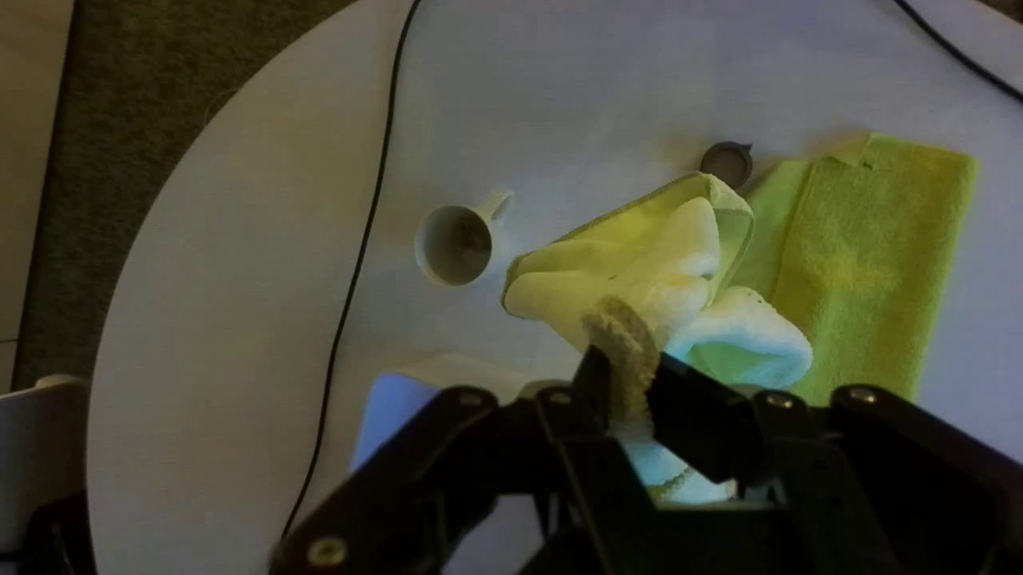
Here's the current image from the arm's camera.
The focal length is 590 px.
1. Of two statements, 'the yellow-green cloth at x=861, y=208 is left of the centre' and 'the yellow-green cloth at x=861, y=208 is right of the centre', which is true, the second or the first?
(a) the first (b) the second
(b)
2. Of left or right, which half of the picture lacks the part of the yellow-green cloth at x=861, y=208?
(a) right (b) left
(b)
